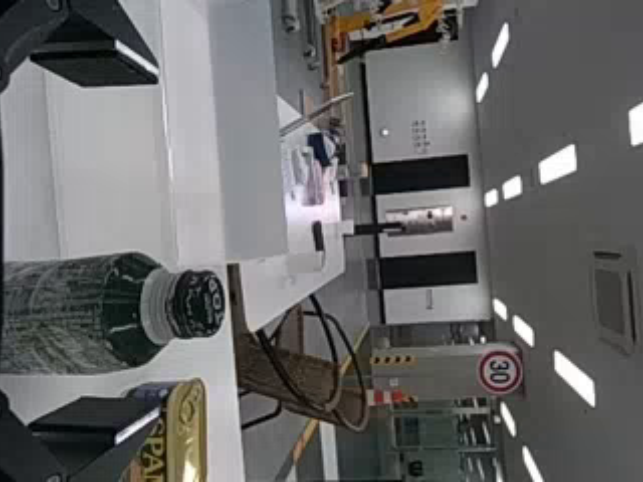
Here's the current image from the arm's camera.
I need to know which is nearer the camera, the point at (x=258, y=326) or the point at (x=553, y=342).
point at (x=258, y=326)
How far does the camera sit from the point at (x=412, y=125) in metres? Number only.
9.07
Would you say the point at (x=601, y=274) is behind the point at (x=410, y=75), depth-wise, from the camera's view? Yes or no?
No
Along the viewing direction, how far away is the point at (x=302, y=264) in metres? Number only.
1.19
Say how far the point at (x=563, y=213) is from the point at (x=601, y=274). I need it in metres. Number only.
1.21
